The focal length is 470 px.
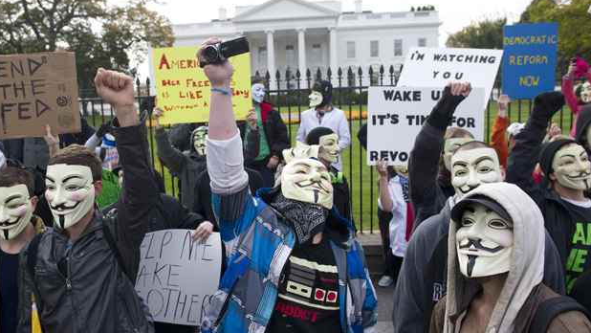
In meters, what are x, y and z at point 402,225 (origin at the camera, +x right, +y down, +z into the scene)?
(1.09, 0.60, 4.87)

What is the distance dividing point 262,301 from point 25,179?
1830mm

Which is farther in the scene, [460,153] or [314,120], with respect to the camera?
[314,120]

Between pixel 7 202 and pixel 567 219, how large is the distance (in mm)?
3448

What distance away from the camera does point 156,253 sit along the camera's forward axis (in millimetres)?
3317

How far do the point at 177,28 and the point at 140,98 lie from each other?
60.5 metres

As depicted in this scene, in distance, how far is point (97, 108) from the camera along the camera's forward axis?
3040 cm

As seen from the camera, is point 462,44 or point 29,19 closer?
point 29,19

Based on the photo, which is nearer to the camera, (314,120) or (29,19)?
(314,120)

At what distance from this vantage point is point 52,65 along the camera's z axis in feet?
13.0

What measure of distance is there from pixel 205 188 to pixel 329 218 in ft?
6.09

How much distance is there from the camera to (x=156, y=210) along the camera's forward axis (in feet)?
11.4

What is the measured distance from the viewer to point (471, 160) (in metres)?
2.54

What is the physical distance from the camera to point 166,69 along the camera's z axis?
5.43 m

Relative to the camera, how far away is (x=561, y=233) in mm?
2855

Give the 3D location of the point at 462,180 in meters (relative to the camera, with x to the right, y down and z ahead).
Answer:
(0.90, 0.07, 2.55)

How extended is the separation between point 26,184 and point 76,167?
0.60 metres

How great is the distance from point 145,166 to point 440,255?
155 centimetres

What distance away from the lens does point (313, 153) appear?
3.90m

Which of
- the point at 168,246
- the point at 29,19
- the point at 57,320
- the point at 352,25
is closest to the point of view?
the point at 57,320

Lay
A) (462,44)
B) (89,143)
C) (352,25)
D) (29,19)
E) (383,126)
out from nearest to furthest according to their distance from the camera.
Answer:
(383,126), (89,143), (29,19), (462,44), (352,25)

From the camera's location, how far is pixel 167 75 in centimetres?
540

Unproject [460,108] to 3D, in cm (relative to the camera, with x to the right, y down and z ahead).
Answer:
(145, -51, 418)
